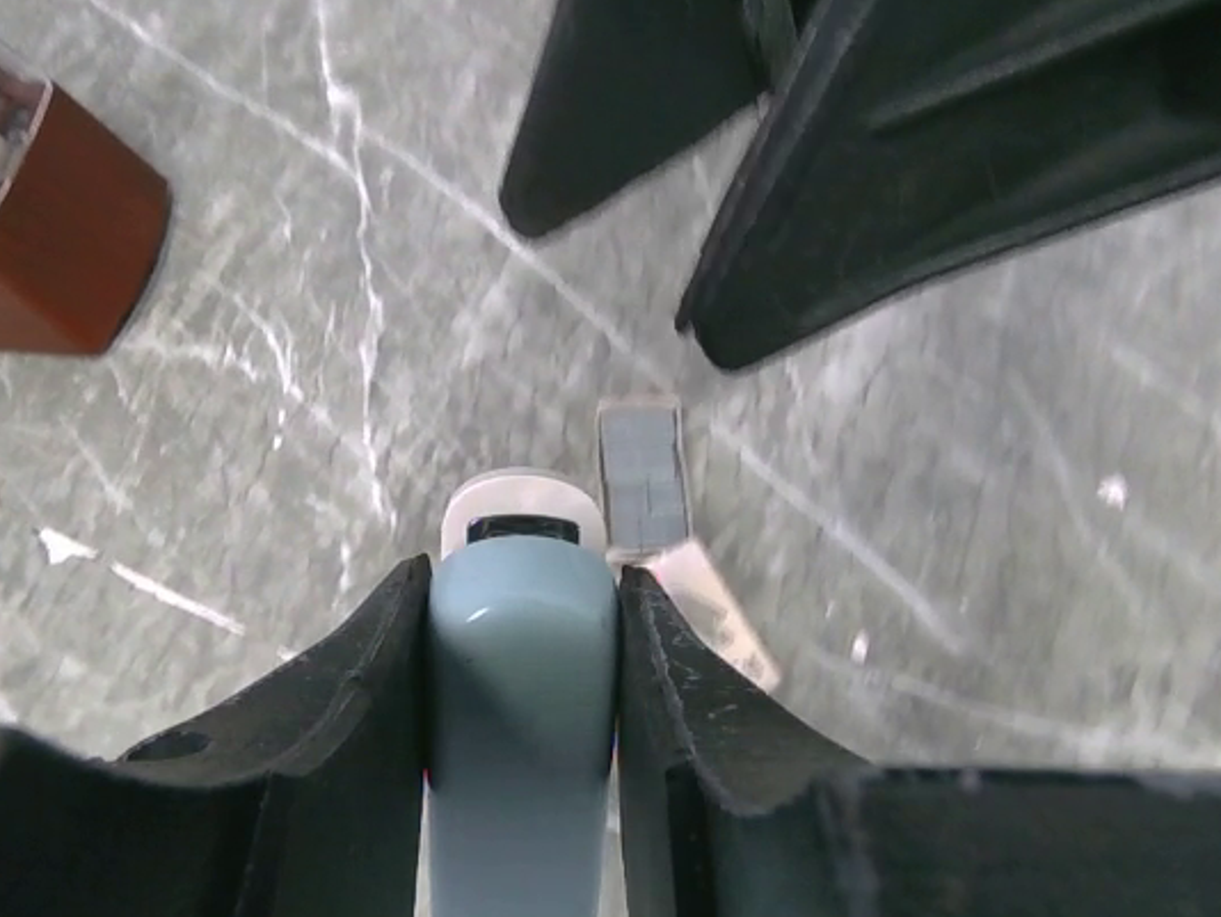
How wide do my fingers need to spread to hold the grey staple strip at (643, 474)?
[a] 0.014 meters [b] 0.003 meters [c] 0.007 meters [d] 0.028 meters

[d]

